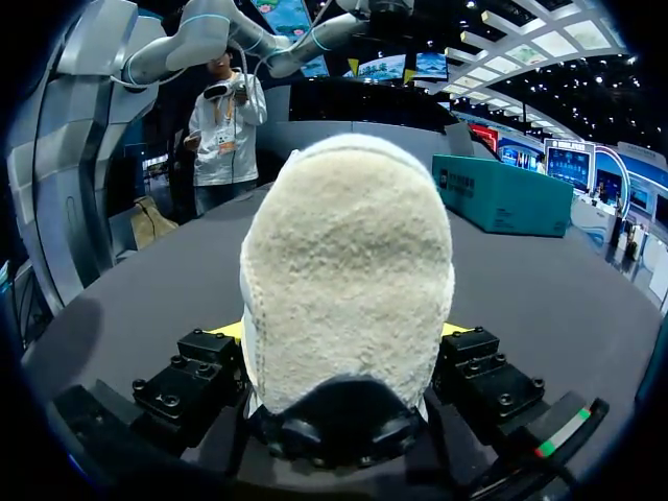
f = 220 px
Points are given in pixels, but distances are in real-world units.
How far is it from point x=196, y=235 over to point x=325, y=116? No need to be exact. Tell me briefly.
My estimate is 246 centimetres.

How far is it from point x=340, y=129 over to point x=263, y=378? No need to be exact. Tell me briefly.
My estimate is 259 centimetres.

How far is it from point x=477, y=164 over to point x=421, y=149? No need to be exact. Tell me briefly.
My estimate is 223 centimetres.

What's the distance to point x=421, y=149 from the camera position? No need to be exact. Tell me briefly.
Roughly 230 centimetres.

Where along the depth axis is point x=325, y=116, counting from the camera? No need to be exact. Tell me briefly.
231 centimetres.

